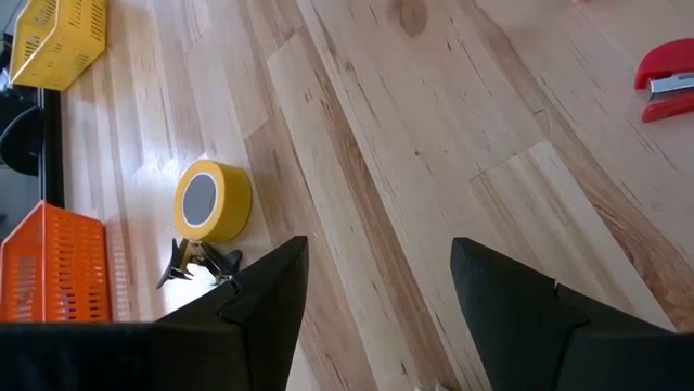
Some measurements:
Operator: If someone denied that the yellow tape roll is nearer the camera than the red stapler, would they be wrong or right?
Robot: right
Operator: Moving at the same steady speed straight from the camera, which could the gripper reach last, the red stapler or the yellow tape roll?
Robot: the yellow tape roll
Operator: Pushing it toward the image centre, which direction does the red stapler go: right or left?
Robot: left
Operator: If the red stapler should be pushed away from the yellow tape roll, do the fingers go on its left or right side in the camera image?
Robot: left
